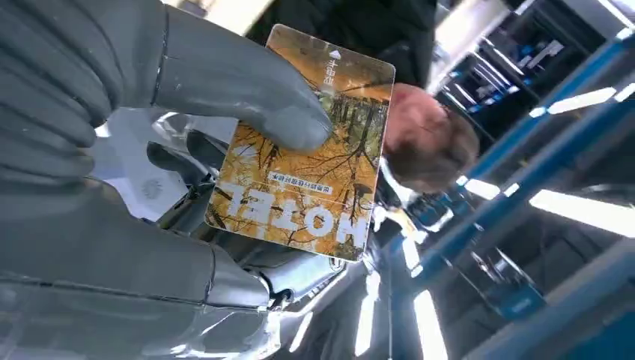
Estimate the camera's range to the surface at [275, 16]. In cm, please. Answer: 70.1 cm
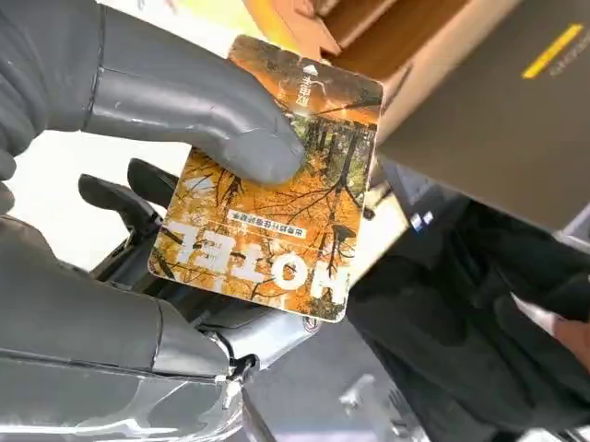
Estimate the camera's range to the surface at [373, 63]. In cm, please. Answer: 25.6 cm
